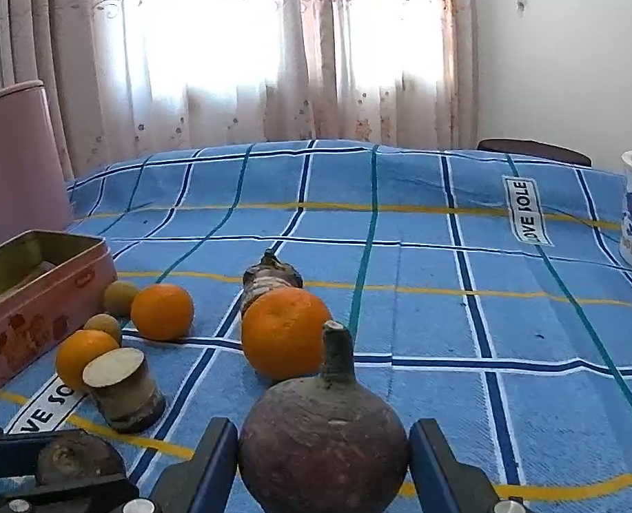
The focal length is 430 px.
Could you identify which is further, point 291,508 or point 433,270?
point 433,270

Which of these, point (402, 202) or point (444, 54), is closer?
point (402, 202)

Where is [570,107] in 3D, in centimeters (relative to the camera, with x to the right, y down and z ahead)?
(142.0, -90.4, 199.0)

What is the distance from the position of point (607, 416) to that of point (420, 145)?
209.0cm

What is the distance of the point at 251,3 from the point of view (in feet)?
4.200

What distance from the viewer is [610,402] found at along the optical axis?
0.162m

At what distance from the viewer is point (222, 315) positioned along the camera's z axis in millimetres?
266

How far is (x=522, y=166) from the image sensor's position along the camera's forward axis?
0.414 m

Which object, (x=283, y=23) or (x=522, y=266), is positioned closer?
(x=522, y=266)

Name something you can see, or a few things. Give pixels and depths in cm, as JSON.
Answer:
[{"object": "purple turnip", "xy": [323, 464], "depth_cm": 9.5}]

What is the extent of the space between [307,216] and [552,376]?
29.1 cm

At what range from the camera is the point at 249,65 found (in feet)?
4.428

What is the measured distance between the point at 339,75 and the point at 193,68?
0.620 meters

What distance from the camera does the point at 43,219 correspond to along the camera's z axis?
477mm

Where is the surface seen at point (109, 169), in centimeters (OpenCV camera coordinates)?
(-30.0, -13.6, 56.3)

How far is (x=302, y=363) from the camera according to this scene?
0.193 metres

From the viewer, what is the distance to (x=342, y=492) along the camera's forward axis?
94 mm

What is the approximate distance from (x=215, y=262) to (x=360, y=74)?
5.235 feet
